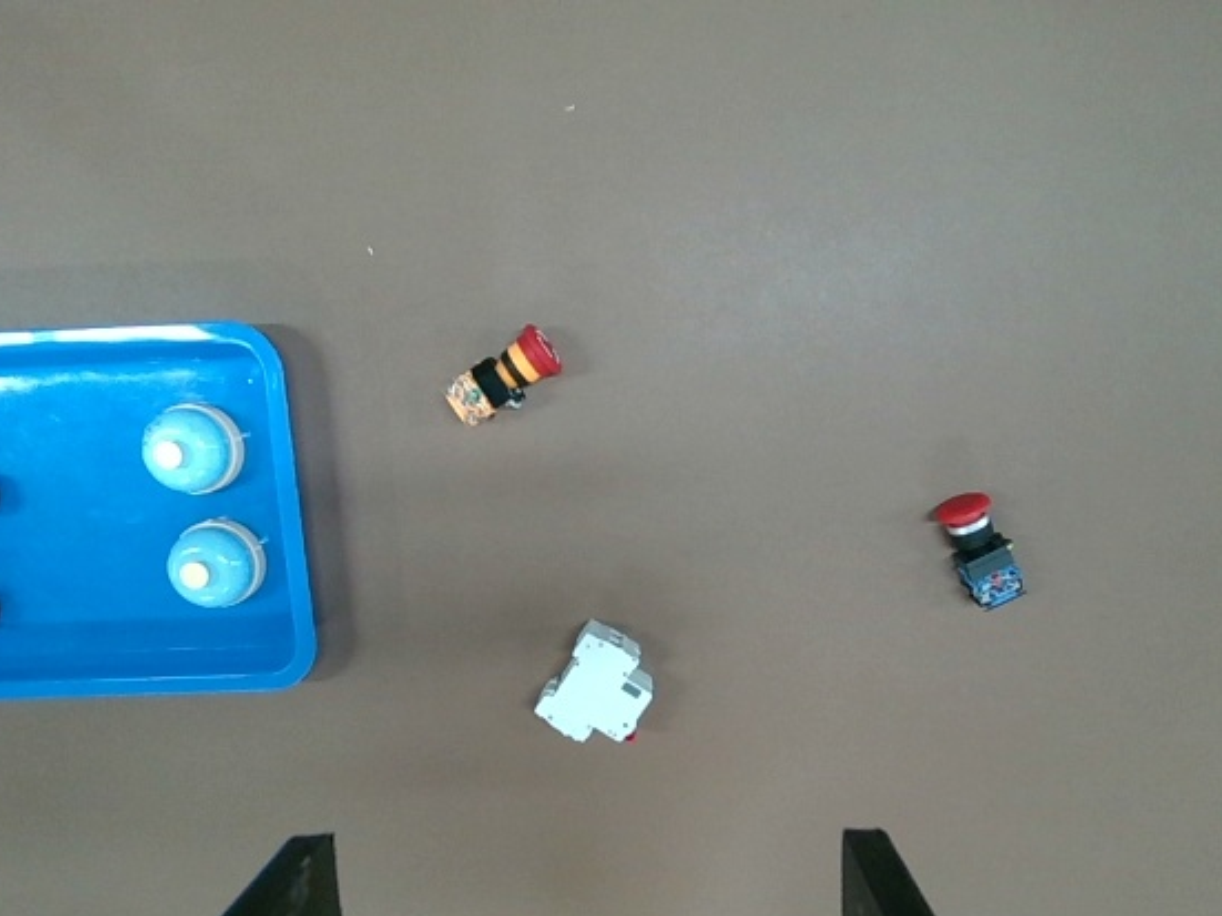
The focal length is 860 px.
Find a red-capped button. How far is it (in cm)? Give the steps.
Pixel: (968, 509)
Opposite edges: (936, 519), (990, 501)
Size in the image = sqrt((990 - 936)**2 + (519 - 501)**2) = 57 px
Real size ~ 3.8 cm
Depth = focal length * real size / size in the image = 860 * 3.8 / 57 = 57.3 cm
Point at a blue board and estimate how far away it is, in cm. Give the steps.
Pixel: (43, 411)
Opposite edges: (113, 329), (124, 693)
Size in the image = sqrt((124 - 113)**2 + (693 - 329)**2) = 364 px
Real size ~ 25.8 cm
Depth = focal length * real size / size in the image = 860 * 25.8 / 364 = 61.0 cm
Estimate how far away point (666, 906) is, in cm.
69.3
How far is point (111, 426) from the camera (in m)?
0.618
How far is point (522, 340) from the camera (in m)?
0.576
